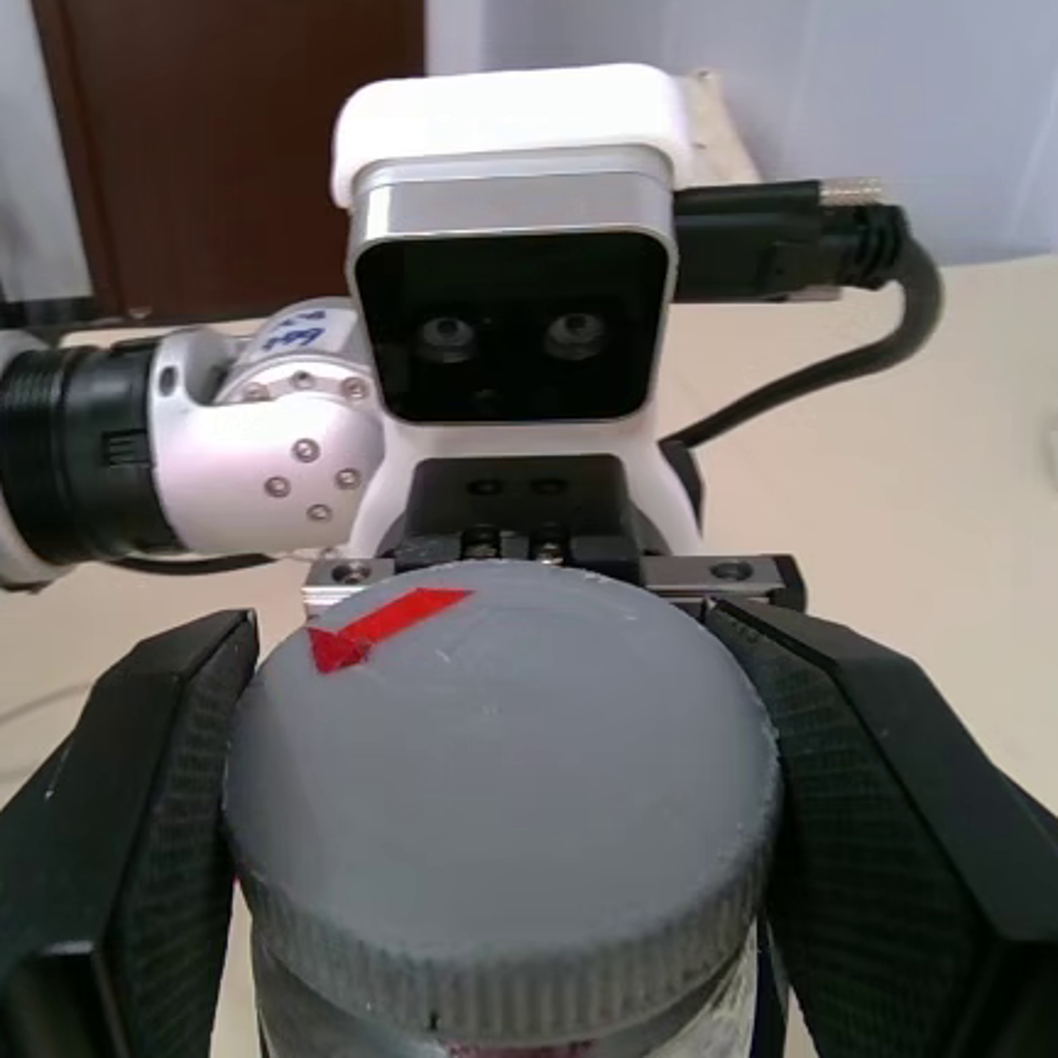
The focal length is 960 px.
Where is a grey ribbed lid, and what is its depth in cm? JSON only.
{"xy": [503, 824], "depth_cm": 7.2}
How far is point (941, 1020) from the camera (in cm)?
6.1
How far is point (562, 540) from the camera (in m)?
0.143
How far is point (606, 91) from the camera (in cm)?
11.9
